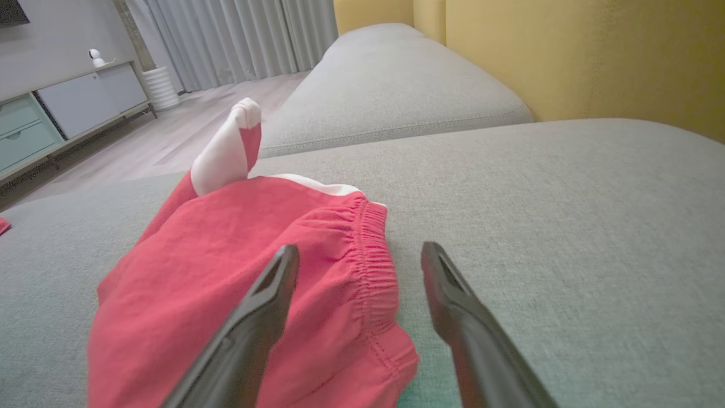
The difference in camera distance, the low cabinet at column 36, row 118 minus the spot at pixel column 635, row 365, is 157.7 cm.
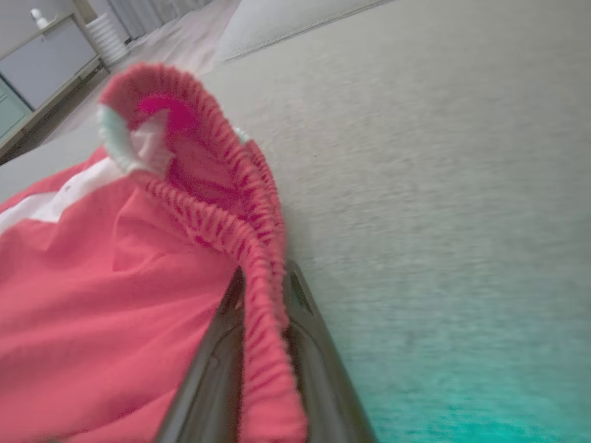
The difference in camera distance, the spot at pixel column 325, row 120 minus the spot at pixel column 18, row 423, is 6.6 cm.
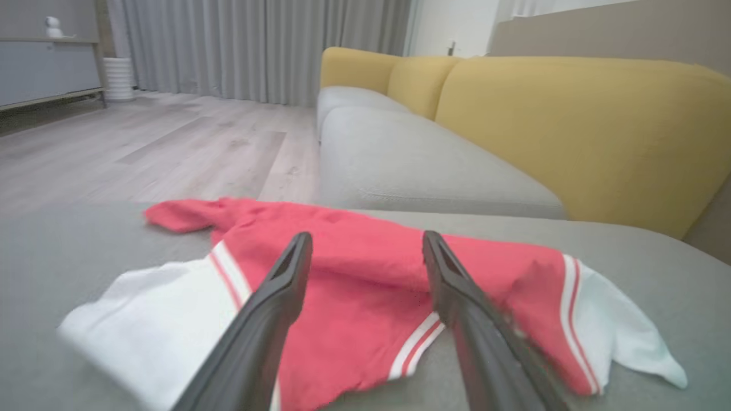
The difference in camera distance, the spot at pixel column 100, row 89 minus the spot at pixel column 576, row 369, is 191.2 cm.
